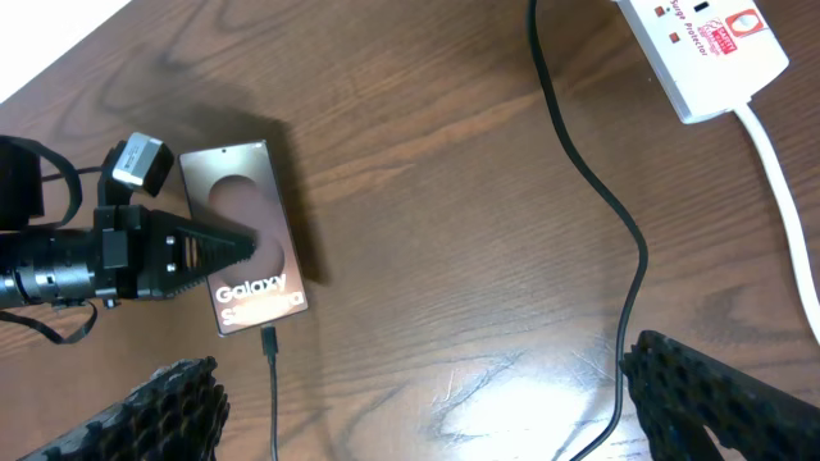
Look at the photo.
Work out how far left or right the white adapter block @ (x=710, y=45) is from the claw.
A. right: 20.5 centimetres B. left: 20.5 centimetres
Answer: A
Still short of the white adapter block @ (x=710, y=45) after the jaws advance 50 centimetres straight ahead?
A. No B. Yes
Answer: A
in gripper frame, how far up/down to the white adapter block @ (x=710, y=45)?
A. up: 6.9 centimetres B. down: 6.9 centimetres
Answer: A
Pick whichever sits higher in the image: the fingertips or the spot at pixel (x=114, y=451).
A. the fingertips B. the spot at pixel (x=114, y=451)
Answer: A
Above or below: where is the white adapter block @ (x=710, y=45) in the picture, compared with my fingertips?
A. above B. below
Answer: A
